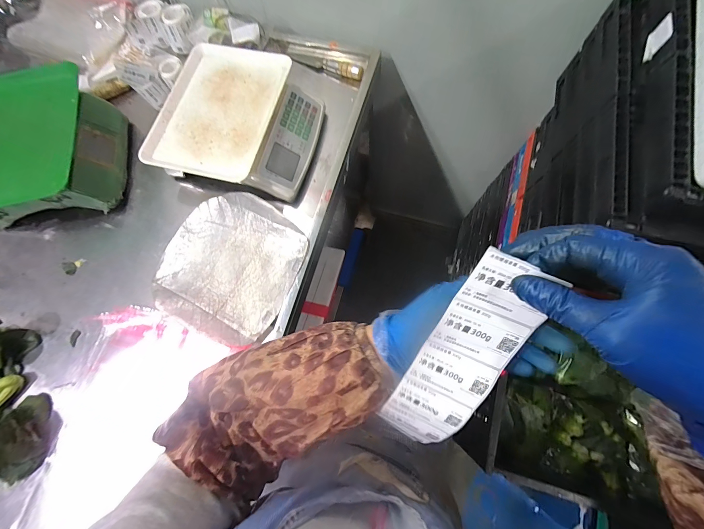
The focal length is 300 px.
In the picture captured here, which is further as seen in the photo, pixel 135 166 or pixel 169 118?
pixel 135 166

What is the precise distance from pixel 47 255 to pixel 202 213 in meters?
0.32

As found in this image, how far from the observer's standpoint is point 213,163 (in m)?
0.53

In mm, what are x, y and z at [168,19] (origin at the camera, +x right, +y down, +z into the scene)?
(-404, -540, 653)

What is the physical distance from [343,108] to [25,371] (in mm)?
775

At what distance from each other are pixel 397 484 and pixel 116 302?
22.10 inches

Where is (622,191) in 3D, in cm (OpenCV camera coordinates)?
(34.0, -9.2, 37.3)

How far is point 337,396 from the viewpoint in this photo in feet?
0.84

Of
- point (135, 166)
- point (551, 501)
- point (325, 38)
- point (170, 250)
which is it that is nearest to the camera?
point (170, 250)

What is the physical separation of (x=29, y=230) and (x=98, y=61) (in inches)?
17.27

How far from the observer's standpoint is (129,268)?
1.860 feet

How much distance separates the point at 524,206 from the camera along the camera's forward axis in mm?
696

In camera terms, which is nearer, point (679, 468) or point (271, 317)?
point (679, 468)

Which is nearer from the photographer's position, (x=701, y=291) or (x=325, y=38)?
(x=701, y=291)

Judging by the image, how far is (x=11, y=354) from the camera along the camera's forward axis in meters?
0.52

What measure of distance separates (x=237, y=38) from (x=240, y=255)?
0.45 meters

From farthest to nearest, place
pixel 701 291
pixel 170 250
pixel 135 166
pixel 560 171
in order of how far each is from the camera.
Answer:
pixel 135 166 > pixel 170 250 > pixel 560 171 > pixel 701 291

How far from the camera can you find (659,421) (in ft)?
0.60

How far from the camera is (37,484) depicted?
47.3 cm

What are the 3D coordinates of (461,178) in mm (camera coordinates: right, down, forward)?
(398, -311, 1077)

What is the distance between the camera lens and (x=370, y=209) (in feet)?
4.18

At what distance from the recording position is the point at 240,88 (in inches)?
22.30

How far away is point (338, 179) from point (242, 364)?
415mm
